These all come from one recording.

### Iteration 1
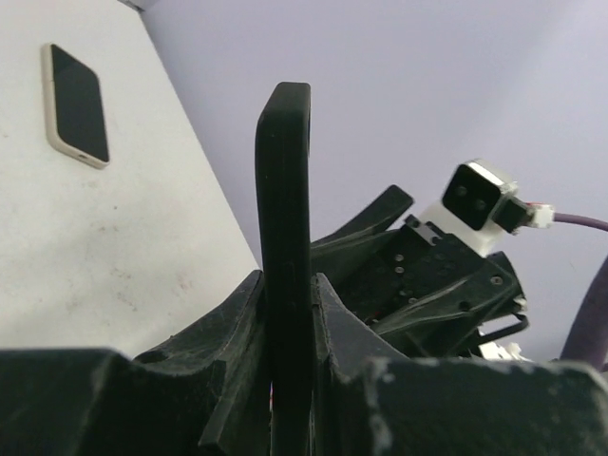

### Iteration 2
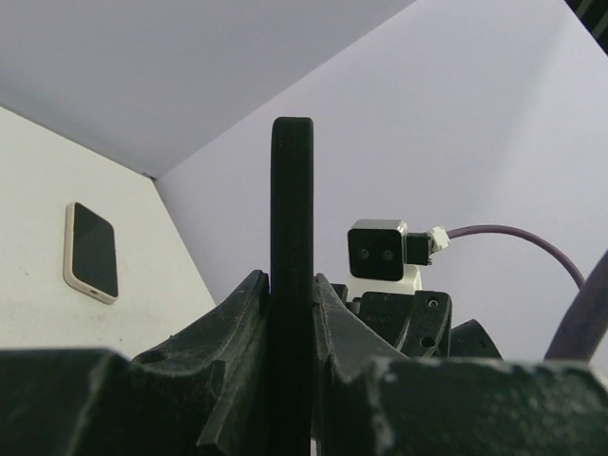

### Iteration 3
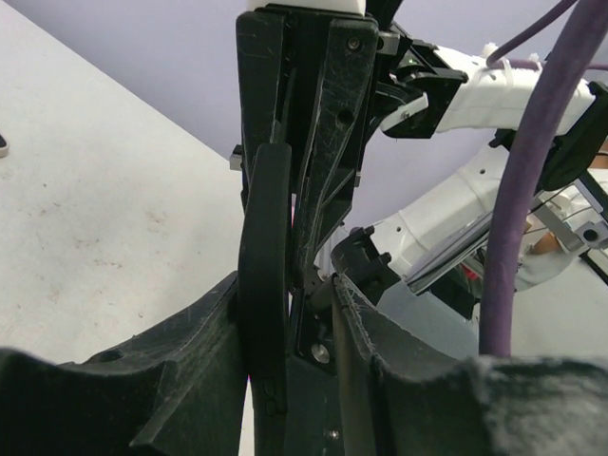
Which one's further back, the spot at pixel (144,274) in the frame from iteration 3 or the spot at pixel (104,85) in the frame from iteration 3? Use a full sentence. Seen from the camera, of the spot at pixel (144,274) in the frame from iteration 3 and the spot at pixel (104,85) in the frame from iteration 3 the further one is the spot at pixel (104,85) in the frame from iteration 3.
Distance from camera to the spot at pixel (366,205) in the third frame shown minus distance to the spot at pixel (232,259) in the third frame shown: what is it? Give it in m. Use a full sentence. The front-to-back separation from the spot at pixel (232,259) in the third frame shown back to the spot at pixel (366,205) in the third frame shown is 0.27 m.
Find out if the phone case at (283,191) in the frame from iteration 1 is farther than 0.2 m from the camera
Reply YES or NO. NO.
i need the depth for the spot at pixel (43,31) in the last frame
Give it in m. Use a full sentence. Relative to the camera, the spot at pixel (43,31) in the last frame sits at a depth of 0.66 m.
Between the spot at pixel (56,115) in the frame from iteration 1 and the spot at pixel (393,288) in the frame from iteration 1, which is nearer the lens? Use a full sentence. Between the spot at pixel (56,115) in the frame from iteration 1 and the spot at pixel (393,288) in the frame from iteration 1, the nearer to the camera turns out to be the spot at pixel (393,288) in the frame from iteration 1.
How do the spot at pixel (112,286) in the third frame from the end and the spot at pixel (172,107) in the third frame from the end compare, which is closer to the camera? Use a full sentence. The nearer to the camera, of the spot at pixel (112,286) in the third frame from the end and the spot at pixel (172,107) in the third frame from the end, is the spot at pixel (112,286) in the third frame from the end.
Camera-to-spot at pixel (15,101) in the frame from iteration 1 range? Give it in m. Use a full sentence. The spot at pixel (15,101) in the frame from iteration 1 appears at a camera distance of 0.41 m.
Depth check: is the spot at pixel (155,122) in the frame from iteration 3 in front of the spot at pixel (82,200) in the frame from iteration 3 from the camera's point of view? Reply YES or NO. NO.
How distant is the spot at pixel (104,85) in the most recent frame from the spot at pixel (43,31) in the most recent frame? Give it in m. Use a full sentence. Between the spot at pixel (43,31) in the most recent frame and the spot at pixel (104,85) in the most recent frame, the distance is 0.13 m.
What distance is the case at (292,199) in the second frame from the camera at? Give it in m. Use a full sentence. The image puts the case at (292,199) in the second frame at a depth of 0.11 m.
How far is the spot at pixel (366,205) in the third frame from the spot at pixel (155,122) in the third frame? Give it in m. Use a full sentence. The segment joining the spot at pixel (366,205) in the third frame and the spot at pixel (155,122) in the third frame has a length of 0.43 m.
